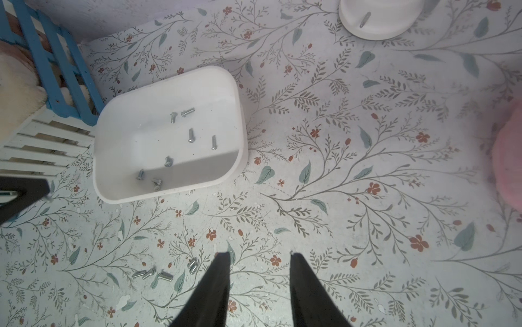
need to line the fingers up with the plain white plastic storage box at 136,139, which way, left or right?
Left

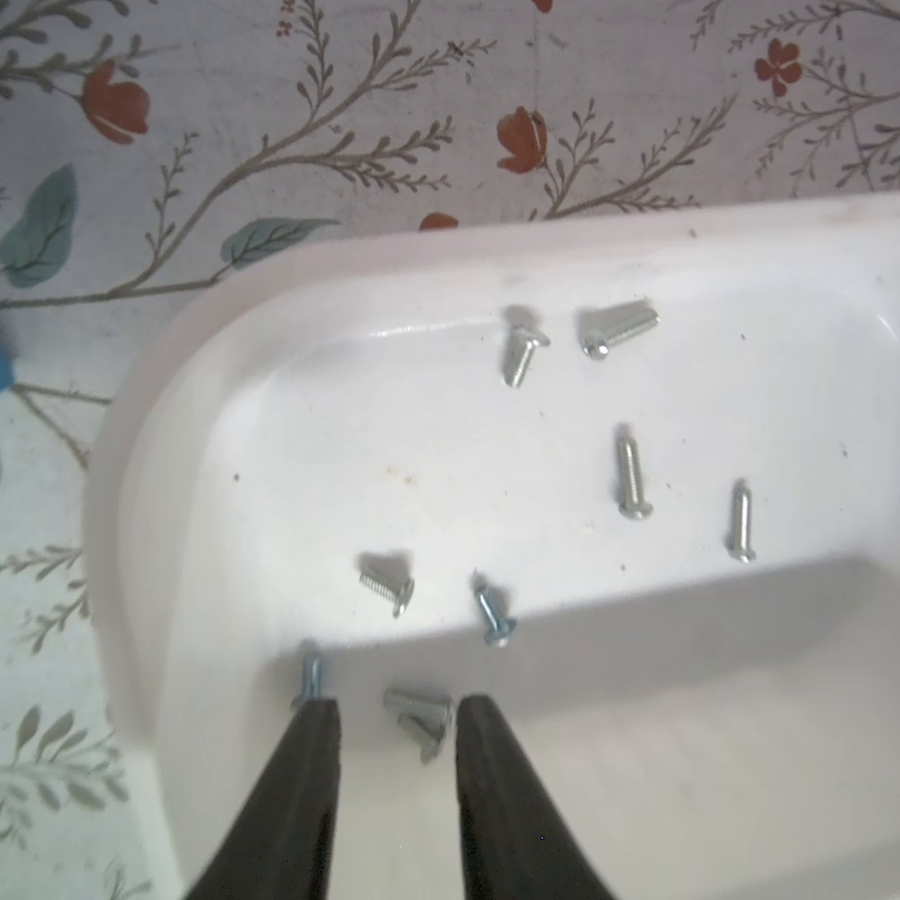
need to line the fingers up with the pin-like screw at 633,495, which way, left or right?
Right

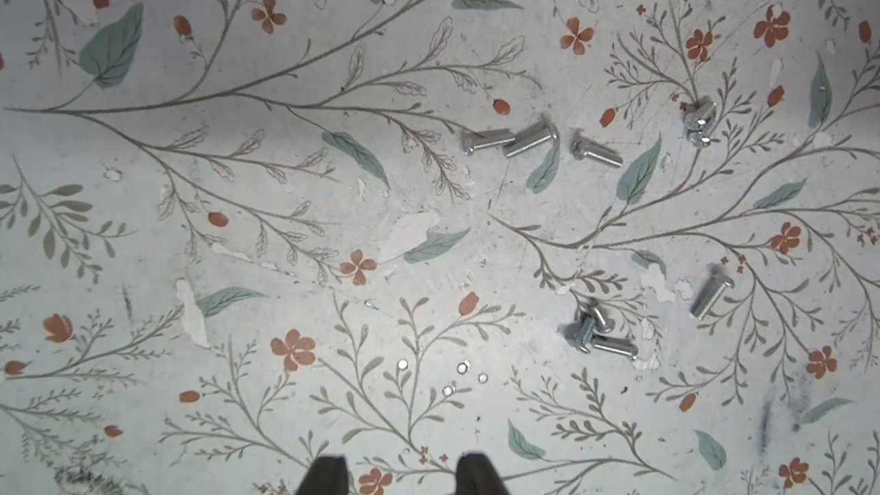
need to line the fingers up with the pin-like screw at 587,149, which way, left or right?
Right

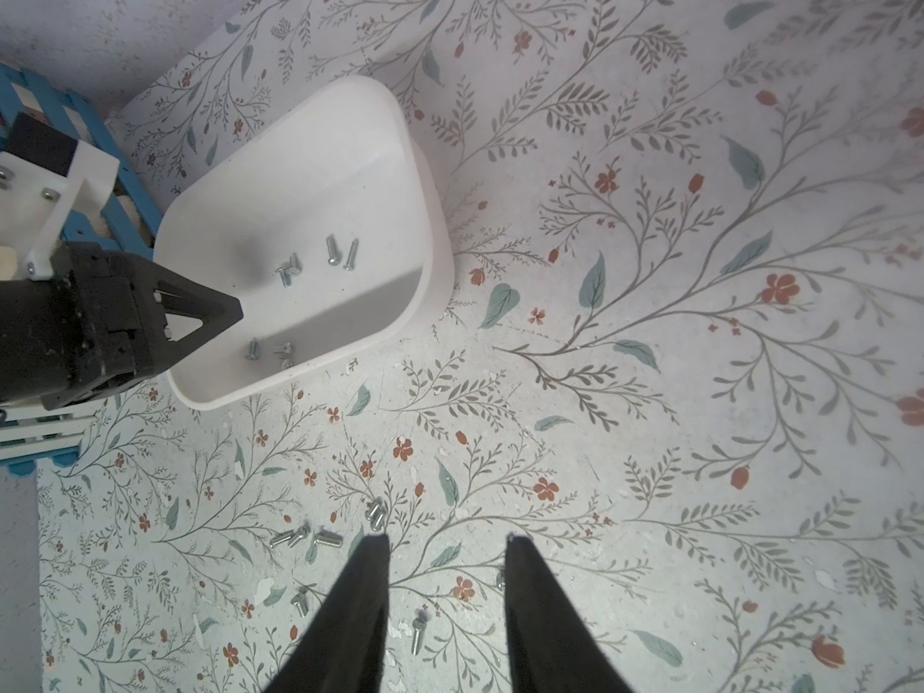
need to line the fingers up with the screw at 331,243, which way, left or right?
Left

